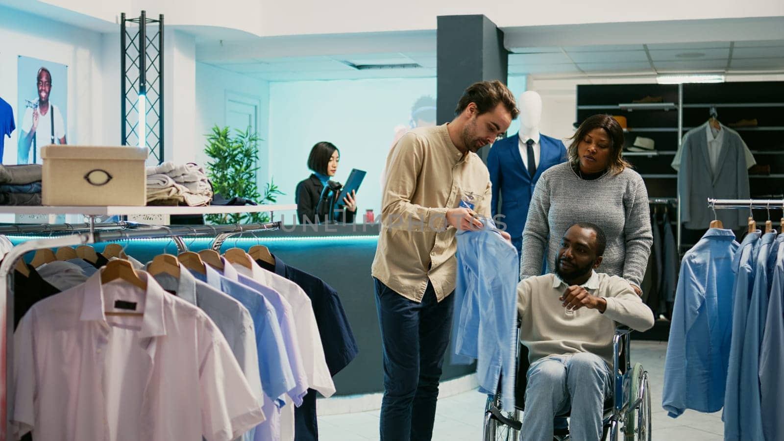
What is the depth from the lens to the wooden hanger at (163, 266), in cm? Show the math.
Opposite edges: (146, 266), (179, 266)
Actual span across the line of sight ≈ 8.9 cm
Span in pixels = 179 - 146 = 33 px
Focal length ≈ 810 px
Depth = focal length · actual span / span in pixels = 810 · 8.9 / 33 = 218.5 cm
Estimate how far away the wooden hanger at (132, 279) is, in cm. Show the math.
Opposite edges: (101, 269), (135, 309)
Actual span across the line of sight ≈ 13.4 cm
Span in pixels = √((135 - 101)² + (309 - 269)²) = 52 px
Depth = focal length · actual span / span in pixels = 810 · 13.4 / 52 = 208.7 cm
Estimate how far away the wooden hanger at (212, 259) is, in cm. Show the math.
Opposite edges: (197, 252), (223, 268)
Actual span across the line of sight ≈ 8.9 cm
Span in pixels = √((223 - 197)² + (268 - 252)²) = 31 px
Depth = focal length · actual span / span in pixels = 810 · 8.9 / 31 = 232.5 cm
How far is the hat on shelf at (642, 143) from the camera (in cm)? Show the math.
Opposite edges: (626, 148), (654, 147)
Actual span across the line of sight ≈ 26.4 cm
Span in pixels = √((654 - 626)² + (148 - 147)²) = 28 px
Depth = focal length · actual span / span in pixels = 810 · 26.4 / 28 = 763.7 cm
